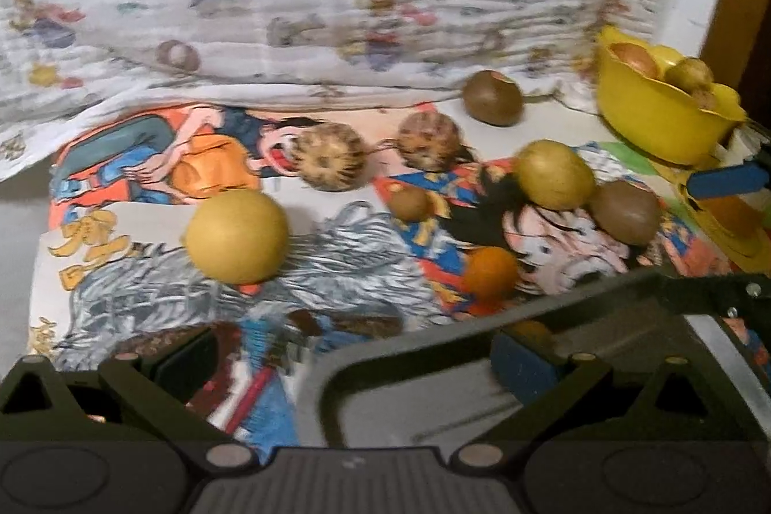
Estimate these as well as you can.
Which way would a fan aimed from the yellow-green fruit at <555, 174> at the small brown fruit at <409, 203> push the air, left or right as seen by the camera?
left

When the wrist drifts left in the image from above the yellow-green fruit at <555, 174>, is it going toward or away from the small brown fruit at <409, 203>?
toward

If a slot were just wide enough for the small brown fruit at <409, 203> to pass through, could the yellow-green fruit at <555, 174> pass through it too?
no

